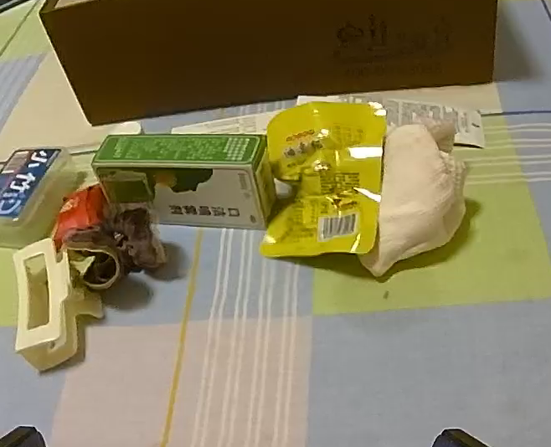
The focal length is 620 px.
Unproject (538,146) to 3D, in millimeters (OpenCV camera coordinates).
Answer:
(193, -59, 431)

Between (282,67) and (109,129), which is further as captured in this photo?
(109,129)

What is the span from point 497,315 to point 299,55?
246mm

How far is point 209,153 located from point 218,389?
146 mm

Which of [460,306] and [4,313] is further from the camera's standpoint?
[4,313]

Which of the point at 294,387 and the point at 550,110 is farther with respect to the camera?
the point at 550,110

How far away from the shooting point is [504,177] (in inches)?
16.36

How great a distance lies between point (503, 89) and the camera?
478mm

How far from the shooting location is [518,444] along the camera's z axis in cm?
28.8

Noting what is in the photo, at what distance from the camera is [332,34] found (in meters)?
0.455

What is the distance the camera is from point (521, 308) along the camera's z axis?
0.342 metres

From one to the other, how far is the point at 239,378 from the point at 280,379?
23 millimetres

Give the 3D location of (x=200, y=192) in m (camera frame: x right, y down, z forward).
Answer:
(-0.048, -0.020, 0.402)

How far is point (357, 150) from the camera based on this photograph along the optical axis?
0.391 metres

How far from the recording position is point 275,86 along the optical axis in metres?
0.494

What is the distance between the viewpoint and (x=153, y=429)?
32.5 centimetres

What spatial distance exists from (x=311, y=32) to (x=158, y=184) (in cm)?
16.3
